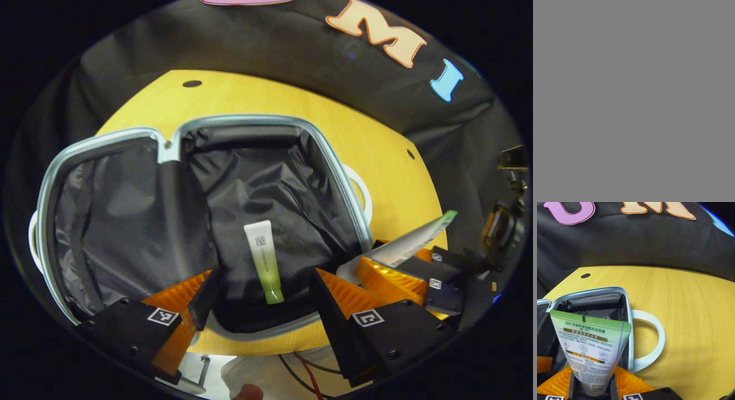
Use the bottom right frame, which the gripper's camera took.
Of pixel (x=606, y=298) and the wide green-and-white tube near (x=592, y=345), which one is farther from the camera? Pixel (x=606, y=298)
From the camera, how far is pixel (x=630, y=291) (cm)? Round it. Approx. 45 centimeters
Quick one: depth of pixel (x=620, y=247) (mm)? Approx. 538 millimeters
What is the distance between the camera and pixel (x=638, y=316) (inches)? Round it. Approx. 11 inches
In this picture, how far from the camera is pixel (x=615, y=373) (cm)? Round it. Approx. 10 centimeters
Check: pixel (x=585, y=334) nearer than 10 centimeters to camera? Yes
